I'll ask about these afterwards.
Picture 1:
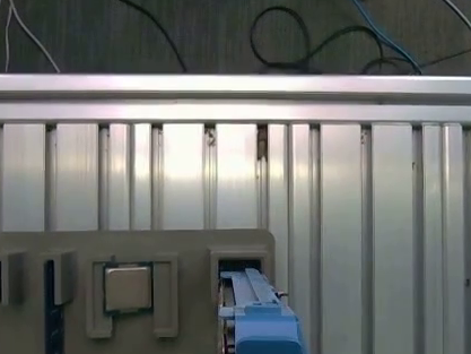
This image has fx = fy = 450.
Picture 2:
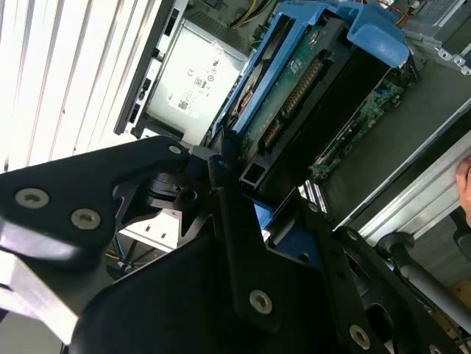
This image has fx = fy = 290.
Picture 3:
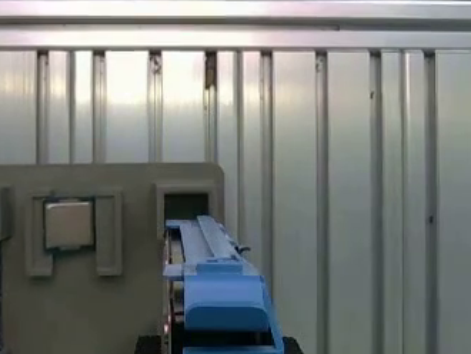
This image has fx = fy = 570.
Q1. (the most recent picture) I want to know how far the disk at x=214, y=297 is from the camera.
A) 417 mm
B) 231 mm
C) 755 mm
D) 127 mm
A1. D

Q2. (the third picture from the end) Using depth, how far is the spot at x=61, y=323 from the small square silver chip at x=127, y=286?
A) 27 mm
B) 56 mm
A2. B

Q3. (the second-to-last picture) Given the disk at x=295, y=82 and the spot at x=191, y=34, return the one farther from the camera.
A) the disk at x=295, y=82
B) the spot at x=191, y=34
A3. B

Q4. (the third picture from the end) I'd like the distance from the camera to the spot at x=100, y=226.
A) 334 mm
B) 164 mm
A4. A

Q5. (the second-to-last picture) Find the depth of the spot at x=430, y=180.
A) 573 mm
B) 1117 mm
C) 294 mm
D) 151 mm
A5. A

